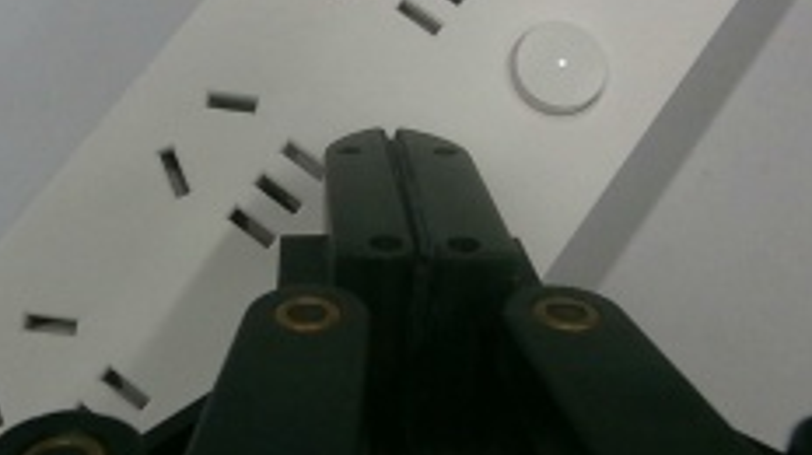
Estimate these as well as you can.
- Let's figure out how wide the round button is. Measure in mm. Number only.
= 15
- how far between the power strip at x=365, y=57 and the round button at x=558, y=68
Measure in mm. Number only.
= 30
